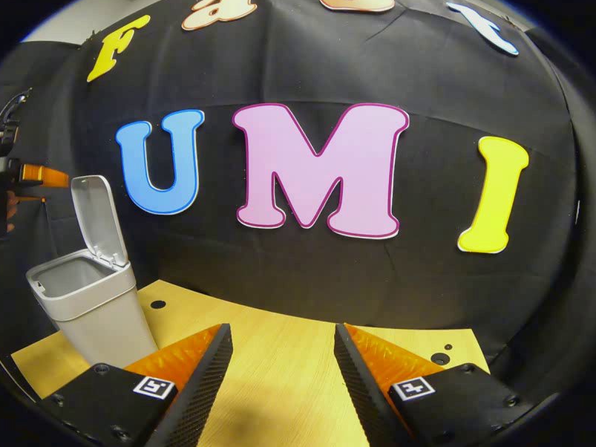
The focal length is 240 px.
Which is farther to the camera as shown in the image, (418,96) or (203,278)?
(203,278)

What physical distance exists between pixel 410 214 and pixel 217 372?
1.620 ft

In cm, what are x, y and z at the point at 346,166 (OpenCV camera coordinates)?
(10.3, -13.4, 47.7)

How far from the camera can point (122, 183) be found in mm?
648

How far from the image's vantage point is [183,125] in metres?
0.52

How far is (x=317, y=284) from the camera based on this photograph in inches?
24.44

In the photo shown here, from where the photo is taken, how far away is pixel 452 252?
0.49m

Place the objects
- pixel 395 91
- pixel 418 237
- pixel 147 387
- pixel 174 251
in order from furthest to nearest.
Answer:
1. pixel 174 251
2. pixel 418 237
3. pixel 395 91
4. pixel 147 387

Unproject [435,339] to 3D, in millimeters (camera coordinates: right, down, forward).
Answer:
(423, 390, 552)

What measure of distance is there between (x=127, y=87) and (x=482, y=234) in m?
1.15

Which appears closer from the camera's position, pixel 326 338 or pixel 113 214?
pixel 113 214

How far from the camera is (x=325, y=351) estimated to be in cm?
55.4

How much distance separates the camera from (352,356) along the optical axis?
102 mm

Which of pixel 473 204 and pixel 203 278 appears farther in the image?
pixel 203 278

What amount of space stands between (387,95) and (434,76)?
0.14 m

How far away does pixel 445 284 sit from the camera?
524 mm

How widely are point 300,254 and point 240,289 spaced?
26.1cm

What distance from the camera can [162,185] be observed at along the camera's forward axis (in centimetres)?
61.0

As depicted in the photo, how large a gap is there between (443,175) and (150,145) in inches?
30.19

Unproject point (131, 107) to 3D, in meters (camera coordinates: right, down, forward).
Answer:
(-0.524, -0.432, 0.536)

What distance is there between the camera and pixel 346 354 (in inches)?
4.32

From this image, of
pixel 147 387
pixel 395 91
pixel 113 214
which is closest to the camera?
pixel 147 387

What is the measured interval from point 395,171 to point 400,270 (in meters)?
0.27
